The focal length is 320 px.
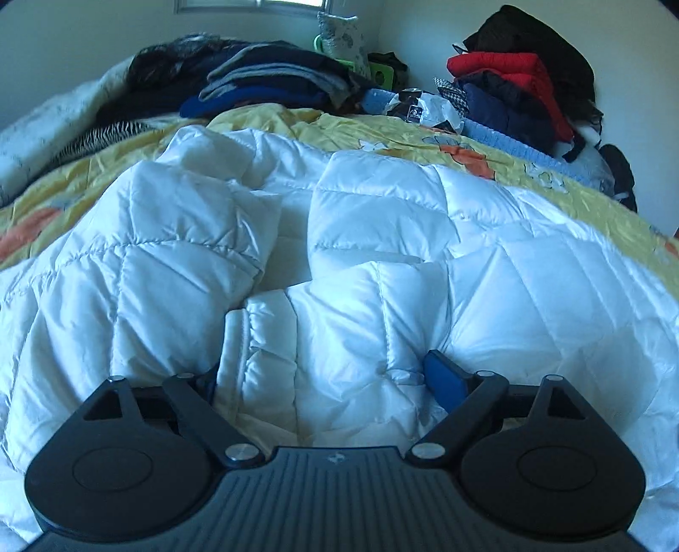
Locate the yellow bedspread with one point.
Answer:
[331, 123]

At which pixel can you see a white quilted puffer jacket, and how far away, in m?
[360, 238], 0.184 m

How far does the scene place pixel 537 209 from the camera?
241 millimetres

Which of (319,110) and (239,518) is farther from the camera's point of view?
(319,110)

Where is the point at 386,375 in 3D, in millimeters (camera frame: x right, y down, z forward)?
(20, 37, 123)

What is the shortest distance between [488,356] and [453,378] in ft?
0.088

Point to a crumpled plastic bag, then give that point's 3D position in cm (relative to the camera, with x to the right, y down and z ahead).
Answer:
(424, 106), at (19.4, -38.5, 59.9)

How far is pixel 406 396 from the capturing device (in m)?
0.118

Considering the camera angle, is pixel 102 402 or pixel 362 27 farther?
pixel 362 27

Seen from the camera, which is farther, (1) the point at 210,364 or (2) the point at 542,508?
(1) the point at 210,364

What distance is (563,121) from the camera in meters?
1.085

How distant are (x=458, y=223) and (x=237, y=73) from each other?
1.528 ft

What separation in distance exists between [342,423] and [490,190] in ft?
0.705

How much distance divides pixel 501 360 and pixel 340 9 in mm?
2557

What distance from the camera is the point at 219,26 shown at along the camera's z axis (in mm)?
1286

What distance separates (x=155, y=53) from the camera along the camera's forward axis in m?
0.500

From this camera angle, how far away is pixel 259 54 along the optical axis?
1.421 ft

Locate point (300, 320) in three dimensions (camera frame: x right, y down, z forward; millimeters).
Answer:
(-15, 17, 139)

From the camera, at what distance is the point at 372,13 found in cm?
185.4

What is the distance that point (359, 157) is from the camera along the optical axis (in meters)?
0.240
